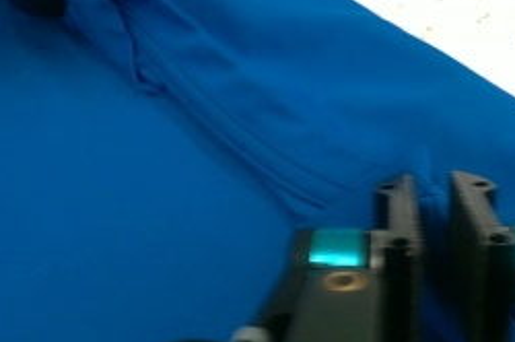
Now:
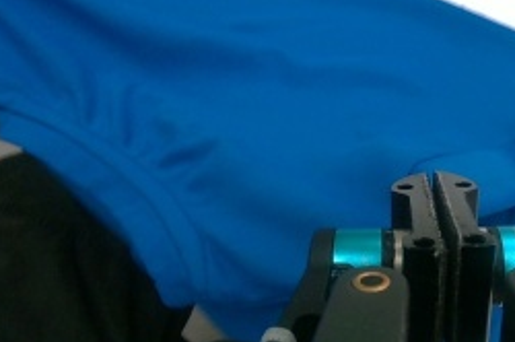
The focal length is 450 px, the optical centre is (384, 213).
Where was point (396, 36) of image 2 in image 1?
[393, 151]
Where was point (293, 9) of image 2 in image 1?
[238, 82]
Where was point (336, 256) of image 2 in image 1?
on the gripper
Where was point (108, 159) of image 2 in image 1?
out of view
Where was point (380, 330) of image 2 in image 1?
on the gripper
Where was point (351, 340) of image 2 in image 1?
on the gripper
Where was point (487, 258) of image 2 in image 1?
on the gripper
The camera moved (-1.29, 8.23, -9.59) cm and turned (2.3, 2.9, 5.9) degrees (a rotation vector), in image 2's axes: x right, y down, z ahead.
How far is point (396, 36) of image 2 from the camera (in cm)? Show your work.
Match in image 1: (393, 151)
Lens distortion: small
With the camera's turn undone = (393, 151) rotated by (-2.3, -2.9, -5.9) degrees = (365, 170)
Disparity in y = 170 - 36 = 134 px
Pixels from centre = 170 - 213 = -43 px
Depth = (focal length * move down - pixels from centre * move ahead) / disparity = (450 * 8.23 - (-43) * (-9.59)) / 134 = (3703.5 - 412.37) / 134 = 3291.13 / 134 = 24.6 cm
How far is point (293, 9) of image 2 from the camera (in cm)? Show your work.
Match in image 1: (238, 82)
Lens distortion: small
With the camera's turn undone = (238, 82) rotated by (-2.3, -2.9, -5.9) degrees = (202, 116)
Disparity in y = 116 - 9 = 107 px
Pixels from centre = 116 - 213 = -97 px
Depth = (focal length * move down - pixels from centre * move ahead) / disparity = (450 * 8.23 - (-97) * (-9.59)) / 107 = (3703.5 - 930.23) / 107 = 2773.27 / 107 = 25.9 cm
